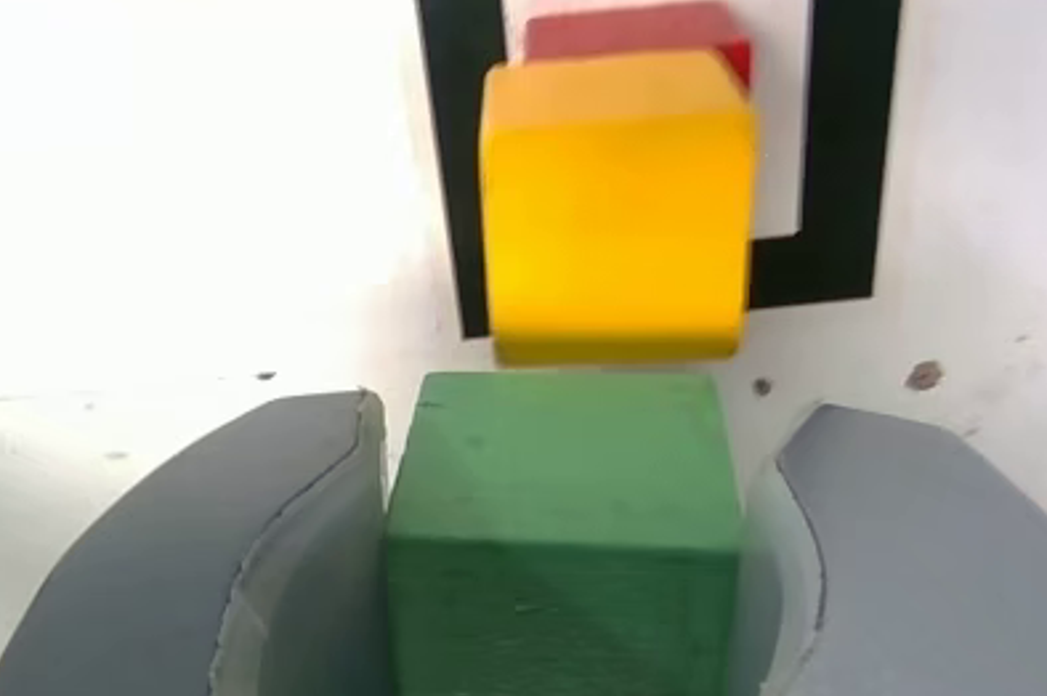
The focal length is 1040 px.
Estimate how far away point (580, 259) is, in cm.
15.6
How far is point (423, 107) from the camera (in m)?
0.23
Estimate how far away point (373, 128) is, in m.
0.23
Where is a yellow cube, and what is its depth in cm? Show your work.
Position in the image: (620, 208)
Edge pixels: (482, 210), (753, 204)
Span in pixels = √((753 - 482)² + (210 - 204)²) = 271 px
Actual span ≈ 3.9 cm
Depth = focal length × actual span / span in pixels = 1040 × 3.9 / 271 = 15.0 cm
